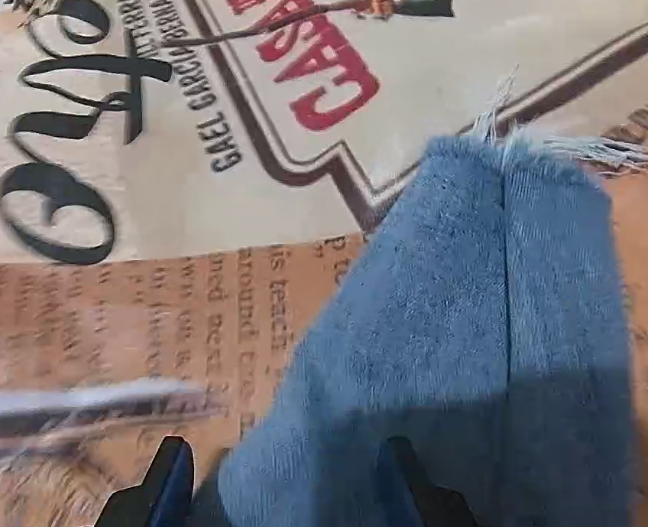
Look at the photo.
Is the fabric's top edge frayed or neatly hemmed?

Frayed, with loose threads.

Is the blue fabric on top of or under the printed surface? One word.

Top

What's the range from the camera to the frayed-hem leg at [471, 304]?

approximately 12.2 centimeters

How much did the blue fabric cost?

Can't tell from the photo.

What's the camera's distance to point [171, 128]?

approximately 19.6 centimeters

